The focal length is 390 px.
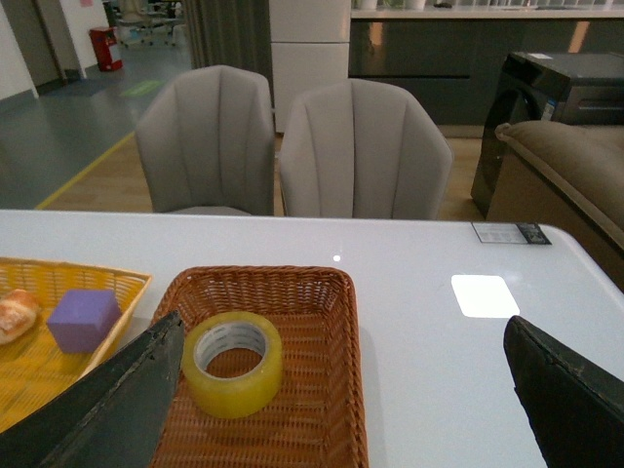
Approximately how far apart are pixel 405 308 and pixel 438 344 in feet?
0.249

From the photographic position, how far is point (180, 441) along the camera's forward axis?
0.406 meters

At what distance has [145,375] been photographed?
3.17 inches

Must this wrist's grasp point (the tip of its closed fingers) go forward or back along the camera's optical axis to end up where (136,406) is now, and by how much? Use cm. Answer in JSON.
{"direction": "back", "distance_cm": 2.3}

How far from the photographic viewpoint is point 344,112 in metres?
1.023

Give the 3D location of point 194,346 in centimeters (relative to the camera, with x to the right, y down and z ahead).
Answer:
(-13.7, 12.5, 44.9)

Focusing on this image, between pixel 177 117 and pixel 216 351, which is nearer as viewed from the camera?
pixel 216 351

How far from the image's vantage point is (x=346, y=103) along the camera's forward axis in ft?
3.352

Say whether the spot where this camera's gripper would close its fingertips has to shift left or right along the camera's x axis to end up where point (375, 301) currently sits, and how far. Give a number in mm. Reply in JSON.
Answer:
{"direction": "right", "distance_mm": 90}

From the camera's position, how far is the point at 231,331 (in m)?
0.483

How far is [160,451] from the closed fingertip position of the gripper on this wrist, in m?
0.392

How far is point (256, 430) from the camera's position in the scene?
1.362 feet

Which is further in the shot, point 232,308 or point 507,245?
point 507,245

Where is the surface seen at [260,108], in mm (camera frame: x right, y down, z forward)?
(-151, -381, 1134)

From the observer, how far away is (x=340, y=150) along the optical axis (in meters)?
1.048

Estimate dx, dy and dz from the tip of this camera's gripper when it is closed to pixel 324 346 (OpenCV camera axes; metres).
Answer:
(0.008, 0.119, 0.408)

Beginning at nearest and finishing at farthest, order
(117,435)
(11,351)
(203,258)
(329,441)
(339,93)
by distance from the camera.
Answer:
1. (117,435)
2. (329,441)
3. (11,351)
4. (203,258)
5. (339,93)

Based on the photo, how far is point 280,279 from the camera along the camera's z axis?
1.801ft

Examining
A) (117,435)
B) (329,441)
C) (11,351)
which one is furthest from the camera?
(11,351)

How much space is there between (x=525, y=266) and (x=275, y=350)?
0.510 metres

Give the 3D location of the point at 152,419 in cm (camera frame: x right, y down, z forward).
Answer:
(-3.5, 4.0, 8.4)

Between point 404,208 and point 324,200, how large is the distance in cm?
22.5

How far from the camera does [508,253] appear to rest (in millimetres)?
736

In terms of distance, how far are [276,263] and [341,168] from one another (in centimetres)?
47.5

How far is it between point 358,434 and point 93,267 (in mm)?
440

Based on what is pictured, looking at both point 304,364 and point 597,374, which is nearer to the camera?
point 597,374

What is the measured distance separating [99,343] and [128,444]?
487 mm
